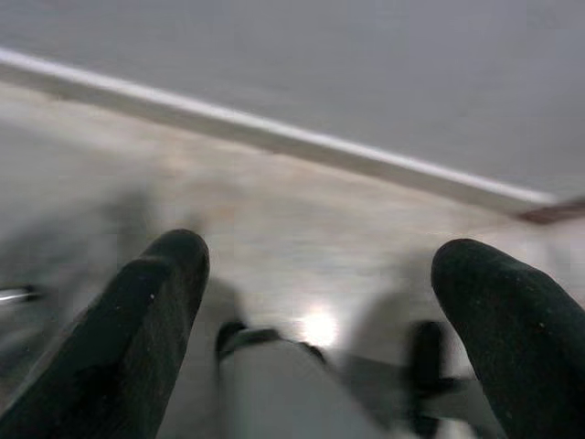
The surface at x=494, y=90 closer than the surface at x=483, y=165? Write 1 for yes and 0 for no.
1
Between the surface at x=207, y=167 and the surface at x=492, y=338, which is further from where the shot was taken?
the surface at x=207, y=167
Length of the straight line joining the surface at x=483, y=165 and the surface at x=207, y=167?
around 466 mm
